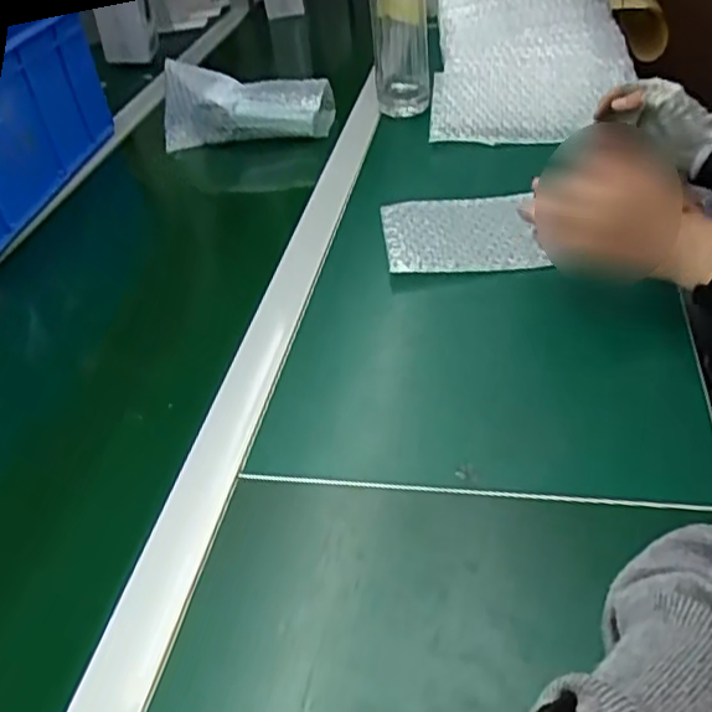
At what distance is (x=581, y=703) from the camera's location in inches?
11.11

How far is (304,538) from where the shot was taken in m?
0.443

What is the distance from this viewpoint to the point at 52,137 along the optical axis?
35.16 inches

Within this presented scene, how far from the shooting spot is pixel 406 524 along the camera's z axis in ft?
1.470

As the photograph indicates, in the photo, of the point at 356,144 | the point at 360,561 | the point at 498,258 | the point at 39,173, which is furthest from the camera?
the point at 356,144

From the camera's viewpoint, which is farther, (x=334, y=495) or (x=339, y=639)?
(x=334, y=495)

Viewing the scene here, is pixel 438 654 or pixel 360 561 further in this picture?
pixel 360 561

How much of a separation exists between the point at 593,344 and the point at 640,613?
299 mm

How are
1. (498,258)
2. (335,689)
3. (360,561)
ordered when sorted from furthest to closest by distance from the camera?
(498,258), (360,561), (335,689)

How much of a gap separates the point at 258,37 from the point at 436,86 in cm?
75.0

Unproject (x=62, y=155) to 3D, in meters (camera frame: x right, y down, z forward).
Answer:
(-0.354, -0.242, 0.914)

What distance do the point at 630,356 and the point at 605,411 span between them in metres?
0.051

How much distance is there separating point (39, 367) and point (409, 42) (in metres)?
0.614

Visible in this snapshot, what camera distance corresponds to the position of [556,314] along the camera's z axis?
0.606m

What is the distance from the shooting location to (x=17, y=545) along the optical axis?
2.894 ft

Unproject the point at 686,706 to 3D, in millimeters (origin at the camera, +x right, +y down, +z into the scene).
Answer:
(123, 131, 283)

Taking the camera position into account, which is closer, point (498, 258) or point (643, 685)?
point (643, 685)

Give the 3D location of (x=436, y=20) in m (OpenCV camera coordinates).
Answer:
(0.126, -0.526, 1.189)

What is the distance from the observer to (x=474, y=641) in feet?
1.264

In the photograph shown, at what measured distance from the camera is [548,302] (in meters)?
0.610

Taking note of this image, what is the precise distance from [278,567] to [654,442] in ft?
1.107

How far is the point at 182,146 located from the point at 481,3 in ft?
1.788

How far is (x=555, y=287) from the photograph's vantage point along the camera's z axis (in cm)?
61.8
